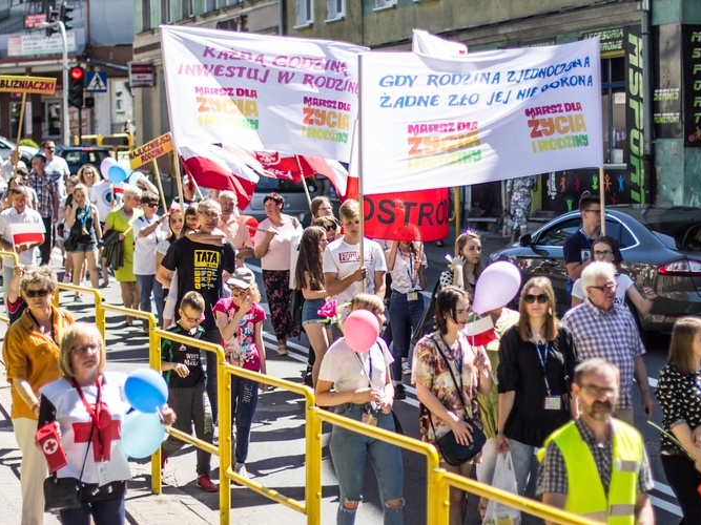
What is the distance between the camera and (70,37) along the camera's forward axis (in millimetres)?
60561

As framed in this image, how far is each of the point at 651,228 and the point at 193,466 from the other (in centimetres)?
603

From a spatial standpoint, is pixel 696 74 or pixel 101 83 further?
pixel 101 83

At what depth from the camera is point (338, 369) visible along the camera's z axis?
22.0ft

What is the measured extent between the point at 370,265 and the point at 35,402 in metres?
3.75

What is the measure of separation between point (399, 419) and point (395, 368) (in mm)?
958

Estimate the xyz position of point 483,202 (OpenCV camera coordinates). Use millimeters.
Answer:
(2969, -1344, 26919)

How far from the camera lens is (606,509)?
4.83 metres

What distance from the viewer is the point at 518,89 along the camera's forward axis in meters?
9.31

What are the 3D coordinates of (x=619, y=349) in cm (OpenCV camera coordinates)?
(157, 51, 707)

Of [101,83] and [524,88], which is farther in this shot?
[101,83]

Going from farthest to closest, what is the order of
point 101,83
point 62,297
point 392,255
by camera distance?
1. point 101,83
2. point 62,297
3. point 392,255

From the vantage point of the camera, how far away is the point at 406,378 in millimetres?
11840

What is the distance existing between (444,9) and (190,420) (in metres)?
21.1

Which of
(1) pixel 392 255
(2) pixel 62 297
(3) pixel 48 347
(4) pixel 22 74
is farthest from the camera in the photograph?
(4) pixel 22 74

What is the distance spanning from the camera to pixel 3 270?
13799mm

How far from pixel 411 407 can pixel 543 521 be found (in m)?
6.20

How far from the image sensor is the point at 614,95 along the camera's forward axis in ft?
75.3

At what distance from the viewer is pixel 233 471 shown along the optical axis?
7.40 m

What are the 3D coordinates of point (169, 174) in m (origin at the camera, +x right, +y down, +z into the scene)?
(-6.92, -3.36, 46.39)

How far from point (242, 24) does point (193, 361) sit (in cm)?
3401

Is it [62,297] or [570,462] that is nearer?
[570,462]

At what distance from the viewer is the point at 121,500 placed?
19.7 ft
